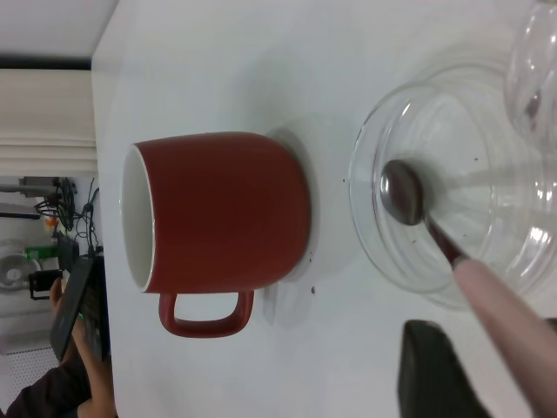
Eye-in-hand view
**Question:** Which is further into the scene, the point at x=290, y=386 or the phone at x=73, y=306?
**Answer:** The phone at x=73, y=306 is more distant.

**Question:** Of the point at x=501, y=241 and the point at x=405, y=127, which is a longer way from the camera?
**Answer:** It's the point at x=405, y=127.

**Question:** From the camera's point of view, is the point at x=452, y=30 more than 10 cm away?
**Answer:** yes

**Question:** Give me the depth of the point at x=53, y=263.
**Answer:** I'd estimate 234.6 cm.

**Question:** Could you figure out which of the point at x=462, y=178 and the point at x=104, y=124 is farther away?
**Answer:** The farther one is the point at x=104, y=124.

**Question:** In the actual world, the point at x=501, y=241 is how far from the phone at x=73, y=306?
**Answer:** Just about 128.1 cm.

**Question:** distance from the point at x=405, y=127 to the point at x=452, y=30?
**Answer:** I get 4.1 cm.

